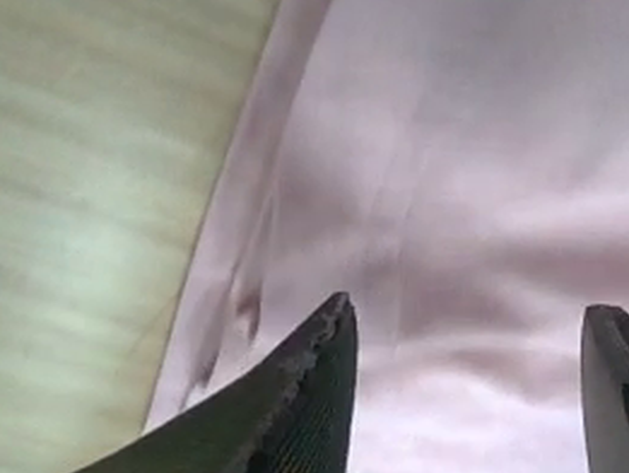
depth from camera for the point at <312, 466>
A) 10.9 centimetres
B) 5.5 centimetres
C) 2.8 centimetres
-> A)
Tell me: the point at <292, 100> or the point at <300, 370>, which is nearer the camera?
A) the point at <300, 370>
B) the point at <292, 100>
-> A)
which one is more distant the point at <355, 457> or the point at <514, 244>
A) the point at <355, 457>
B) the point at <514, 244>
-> A)
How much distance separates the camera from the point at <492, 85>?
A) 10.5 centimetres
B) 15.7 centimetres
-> B)
